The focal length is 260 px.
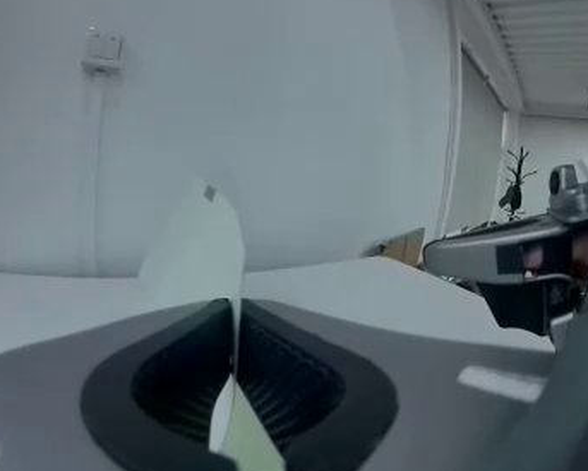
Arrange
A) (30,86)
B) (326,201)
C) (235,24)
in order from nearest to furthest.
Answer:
1. (30,86)
2. (235,24)
3. (326,201)

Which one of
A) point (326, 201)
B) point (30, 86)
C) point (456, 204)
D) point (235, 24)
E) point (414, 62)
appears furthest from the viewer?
point (456, 204)

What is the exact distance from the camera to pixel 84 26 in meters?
0.293

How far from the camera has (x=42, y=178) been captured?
355mm

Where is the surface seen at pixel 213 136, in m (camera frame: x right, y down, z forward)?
(-0.191, -0.239, 0.566)

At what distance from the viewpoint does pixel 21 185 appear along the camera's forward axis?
1.082 ft

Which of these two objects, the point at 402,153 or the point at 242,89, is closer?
the point at 242,89

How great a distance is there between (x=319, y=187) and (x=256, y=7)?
583 millimetres

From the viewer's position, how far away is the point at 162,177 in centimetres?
52.1

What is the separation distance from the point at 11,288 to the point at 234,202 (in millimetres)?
551

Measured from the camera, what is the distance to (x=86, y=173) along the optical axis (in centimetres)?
41.3

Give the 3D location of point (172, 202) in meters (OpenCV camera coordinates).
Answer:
(-0.285, -0.070, 0.557)

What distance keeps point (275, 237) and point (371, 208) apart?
0.496 m

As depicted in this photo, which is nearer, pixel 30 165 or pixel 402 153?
pixel 30 165

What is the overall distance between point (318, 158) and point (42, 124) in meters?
0.757

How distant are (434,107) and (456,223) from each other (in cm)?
178.7

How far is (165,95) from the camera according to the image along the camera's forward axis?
46.0 centimetres

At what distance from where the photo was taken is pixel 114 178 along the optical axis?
1.490 ft

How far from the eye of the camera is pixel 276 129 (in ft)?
2.217

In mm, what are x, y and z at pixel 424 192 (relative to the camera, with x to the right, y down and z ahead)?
(745, -216, 1439)

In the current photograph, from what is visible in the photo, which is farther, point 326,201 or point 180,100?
point 326,201

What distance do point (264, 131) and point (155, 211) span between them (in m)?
0.360

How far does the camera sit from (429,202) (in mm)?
1522
